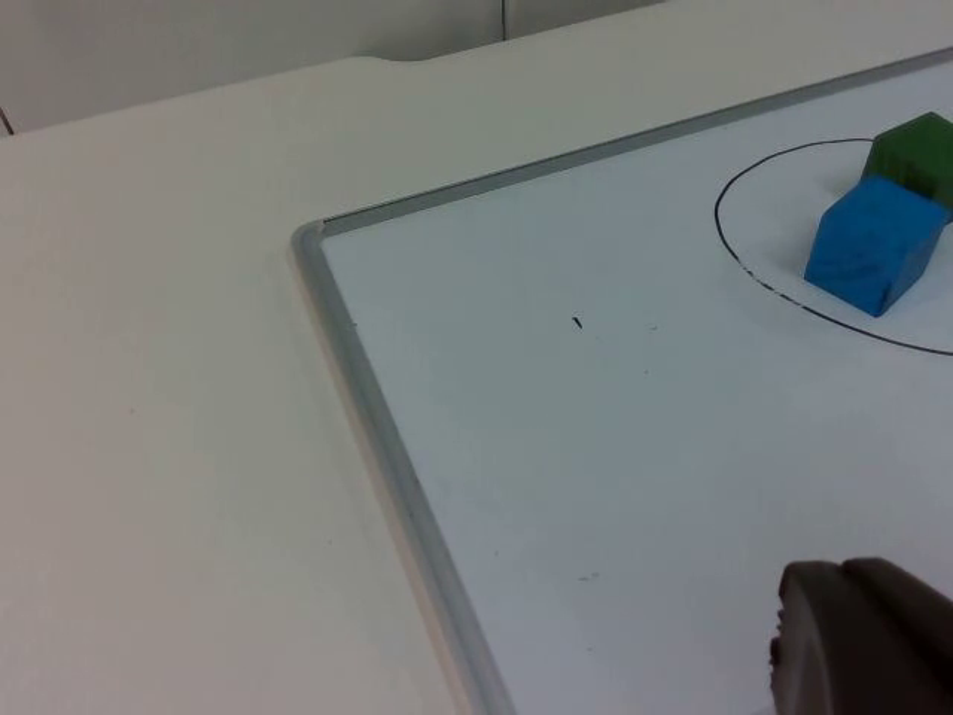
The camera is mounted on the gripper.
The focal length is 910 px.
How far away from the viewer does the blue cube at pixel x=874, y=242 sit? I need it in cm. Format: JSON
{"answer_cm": 49.7}
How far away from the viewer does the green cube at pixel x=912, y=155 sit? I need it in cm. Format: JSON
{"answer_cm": 53.8}
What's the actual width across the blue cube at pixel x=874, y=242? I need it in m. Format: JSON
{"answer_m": 0.064}
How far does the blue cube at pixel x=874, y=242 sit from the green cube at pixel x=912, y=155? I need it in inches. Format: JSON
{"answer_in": 3.1}
